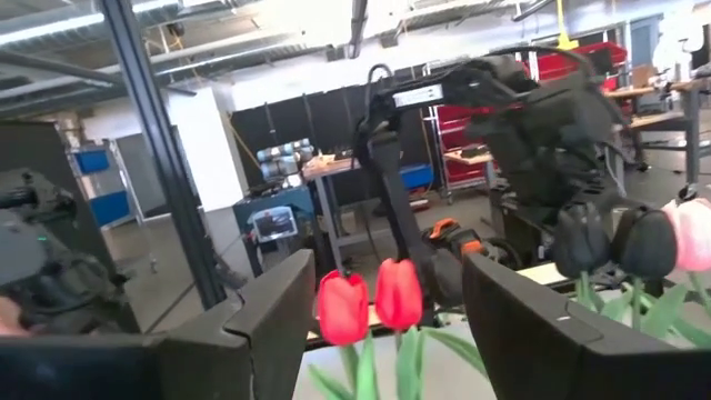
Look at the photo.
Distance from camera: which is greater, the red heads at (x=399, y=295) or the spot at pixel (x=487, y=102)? spot at pixel (x=487, y=102)
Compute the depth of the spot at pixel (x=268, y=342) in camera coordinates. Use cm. 6.5
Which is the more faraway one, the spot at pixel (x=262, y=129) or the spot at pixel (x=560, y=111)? spot at pixel (x=262, y=129)
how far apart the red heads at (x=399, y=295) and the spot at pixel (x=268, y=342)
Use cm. 18.3
